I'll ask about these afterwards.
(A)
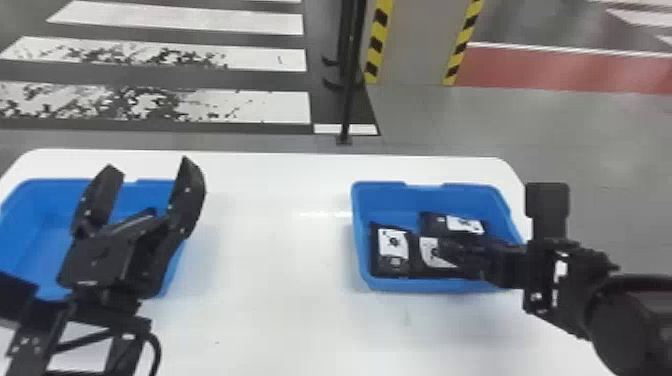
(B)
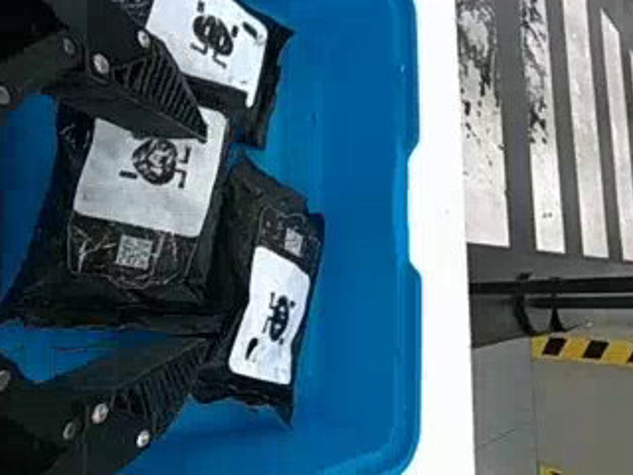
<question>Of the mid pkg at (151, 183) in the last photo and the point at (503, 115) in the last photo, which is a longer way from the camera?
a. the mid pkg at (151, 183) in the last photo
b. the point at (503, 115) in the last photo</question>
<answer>b</answer>
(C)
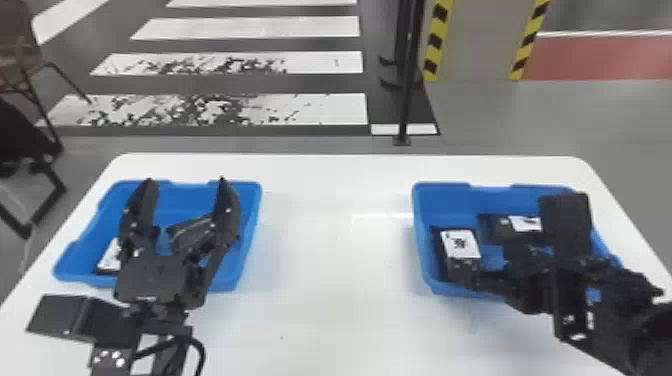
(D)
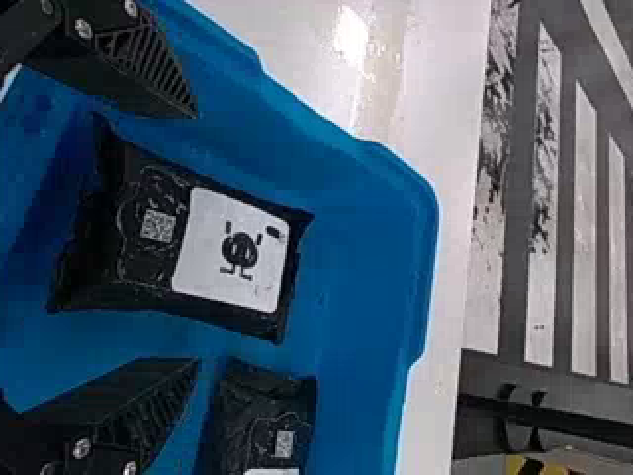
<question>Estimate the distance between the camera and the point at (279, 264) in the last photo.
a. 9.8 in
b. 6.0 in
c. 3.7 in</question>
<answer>a</answer>
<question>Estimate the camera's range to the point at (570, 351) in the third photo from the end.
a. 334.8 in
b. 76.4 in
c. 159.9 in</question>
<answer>b</answer>
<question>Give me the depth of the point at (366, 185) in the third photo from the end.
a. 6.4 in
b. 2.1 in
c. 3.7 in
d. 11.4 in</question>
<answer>d</answer>
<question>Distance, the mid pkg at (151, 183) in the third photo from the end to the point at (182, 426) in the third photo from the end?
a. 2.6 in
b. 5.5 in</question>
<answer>b</answer>
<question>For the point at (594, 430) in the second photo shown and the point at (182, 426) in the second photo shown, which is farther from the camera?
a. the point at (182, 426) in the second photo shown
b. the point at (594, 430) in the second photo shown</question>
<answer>b</answer>
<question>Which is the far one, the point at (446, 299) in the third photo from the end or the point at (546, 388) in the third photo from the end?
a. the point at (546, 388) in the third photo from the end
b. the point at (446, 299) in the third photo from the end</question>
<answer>a</answer>
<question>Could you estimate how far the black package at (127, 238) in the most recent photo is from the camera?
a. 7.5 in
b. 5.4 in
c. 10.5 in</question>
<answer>a</answer>
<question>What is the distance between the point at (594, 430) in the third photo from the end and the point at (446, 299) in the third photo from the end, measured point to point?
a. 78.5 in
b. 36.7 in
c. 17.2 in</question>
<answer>a</answer>
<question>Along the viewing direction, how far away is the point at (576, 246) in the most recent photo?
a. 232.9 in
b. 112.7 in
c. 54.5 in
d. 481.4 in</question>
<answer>b</answer>
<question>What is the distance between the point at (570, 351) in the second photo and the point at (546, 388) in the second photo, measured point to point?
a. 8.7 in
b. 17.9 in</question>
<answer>a</answer>
